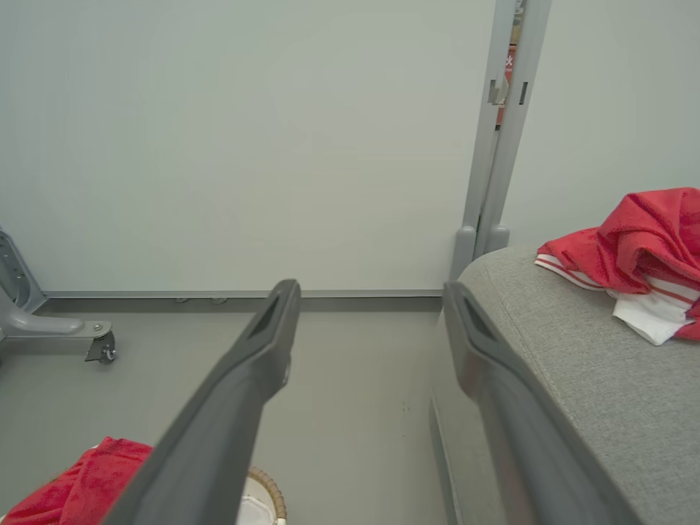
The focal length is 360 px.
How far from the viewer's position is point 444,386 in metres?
0.451

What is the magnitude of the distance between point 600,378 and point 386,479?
37.9cm

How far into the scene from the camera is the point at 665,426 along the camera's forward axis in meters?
0.224

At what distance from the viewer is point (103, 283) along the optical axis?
31.34 inches

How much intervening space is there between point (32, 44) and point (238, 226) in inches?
16.84

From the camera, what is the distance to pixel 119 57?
560mm

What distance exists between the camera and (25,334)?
0.699 meters

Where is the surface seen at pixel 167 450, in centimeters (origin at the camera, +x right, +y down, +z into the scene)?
(-3.1, 3.2, 6.2)

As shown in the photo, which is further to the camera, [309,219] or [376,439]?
[309,219]

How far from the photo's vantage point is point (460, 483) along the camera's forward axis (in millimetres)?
380

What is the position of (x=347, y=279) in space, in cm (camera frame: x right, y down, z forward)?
(-0.5, 3.8, 78.1)

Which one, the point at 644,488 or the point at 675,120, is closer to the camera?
the point at 644,488

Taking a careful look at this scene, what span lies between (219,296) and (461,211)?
21.73 inches

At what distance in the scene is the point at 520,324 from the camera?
0.338 metres

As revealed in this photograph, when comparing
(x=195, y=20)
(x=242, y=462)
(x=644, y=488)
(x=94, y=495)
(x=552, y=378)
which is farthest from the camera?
(x=195, y=20)

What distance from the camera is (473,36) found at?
544mm

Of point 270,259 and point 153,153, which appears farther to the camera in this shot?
point 270,259

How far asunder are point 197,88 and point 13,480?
0.680 m

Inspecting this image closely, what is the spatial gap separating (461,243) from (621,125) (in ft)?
1.117

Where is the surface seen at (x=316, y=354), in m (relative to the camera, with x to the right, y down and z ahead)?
(-0.069, 0.190, 0.738)

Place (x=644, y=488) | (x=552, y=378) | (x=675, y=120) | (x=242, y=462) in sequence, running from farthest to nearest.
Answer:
(x=675, y=120)
(x=552, y=378)
(x=644, y=488)
(x=242, y=462)

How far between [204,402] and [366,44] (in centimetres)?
60.6

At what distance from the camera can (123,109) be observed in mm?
602
